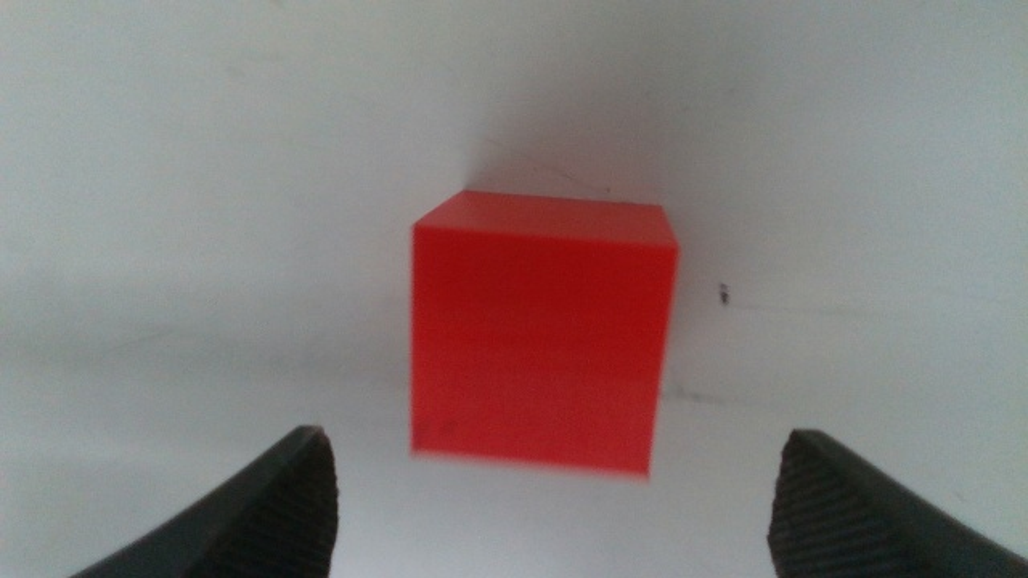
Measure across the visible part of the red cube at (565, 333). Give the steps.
Real size ≈ 4.8 cm
Opposite edges: (411, 321), (665, 342)
Size in pixels = √((665 − 411)² + (342 − 321)²) = 255 px
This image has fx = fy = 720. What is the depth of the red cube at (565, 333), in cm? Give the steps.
Distance = focal length × real size / size in pixels = 720 × 4.8 / 255 = 13.6 cm
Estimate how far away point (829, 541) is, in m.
0.100
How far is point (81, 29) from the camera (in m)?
0.178
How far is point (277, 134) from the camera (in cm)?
18.0
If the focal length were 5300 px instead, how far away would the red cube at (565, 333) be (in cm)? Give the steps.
Distance = focal length × real size / size in pixels = 5300 × 4.8 / 255 = 99.8 cm
